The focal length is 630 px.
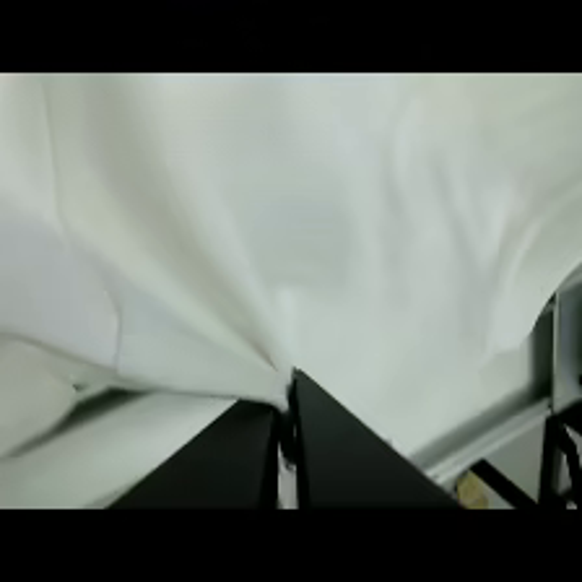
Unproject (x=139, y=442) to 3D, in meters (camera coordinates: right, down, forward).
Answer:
(-0.080, 0.086, 0.378)

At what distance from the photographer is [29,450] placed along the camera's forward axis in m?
0.345

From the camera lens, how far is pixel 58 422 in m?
0.346

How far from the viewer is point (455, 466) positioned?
20.98 inches

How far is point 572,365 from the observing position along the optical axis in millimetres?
558

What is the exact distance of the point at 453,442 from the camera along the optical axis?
0.529 m

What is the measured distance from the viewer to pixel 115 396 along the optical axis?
0.358 metres

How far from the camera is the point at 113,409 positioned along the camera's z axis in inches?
14.16

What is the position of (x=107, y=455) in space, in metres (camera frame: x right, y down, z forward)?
(-0.097, 0.092, 0.371)

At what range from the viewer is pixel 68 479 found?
364 mm

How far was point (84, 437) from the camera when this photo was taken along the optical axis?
358mm

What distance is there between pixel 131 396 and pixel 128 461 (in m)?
0.046

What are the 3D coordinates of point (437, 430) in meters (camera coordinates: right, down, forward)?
(0.136, 0.106, 0.510)
